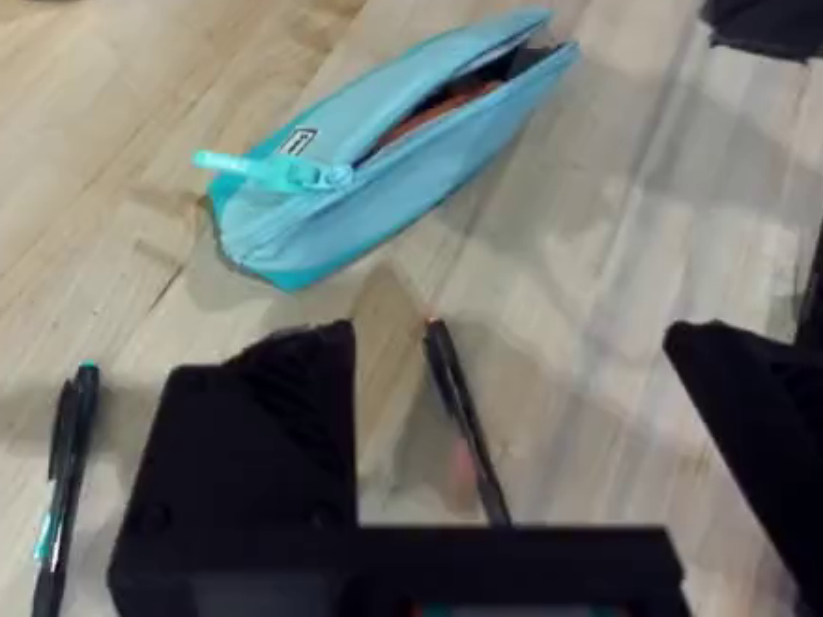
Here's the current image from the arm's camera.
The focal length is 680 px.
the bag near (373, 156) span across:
8.4 centimetres
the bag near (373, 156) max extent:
22.2 centimetres
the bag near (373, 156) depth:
31.6 centimetres
